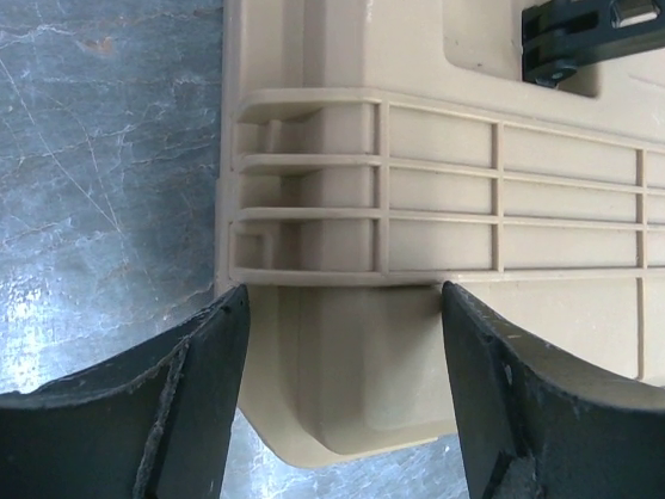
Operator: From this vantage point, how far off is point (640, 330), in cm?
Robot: 19.7 cm.
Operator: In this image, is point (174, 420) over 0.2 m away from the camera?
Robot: No.
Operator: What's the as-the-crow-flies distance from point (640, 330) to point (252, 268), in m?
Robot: 0.168 m.
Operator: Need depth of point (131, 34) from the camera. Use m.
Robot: 0.312 m.
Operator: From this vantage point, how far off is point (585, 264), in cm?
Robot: 18.2 cm.
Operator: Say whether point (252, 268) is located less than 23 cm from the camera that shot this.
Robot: Yes.
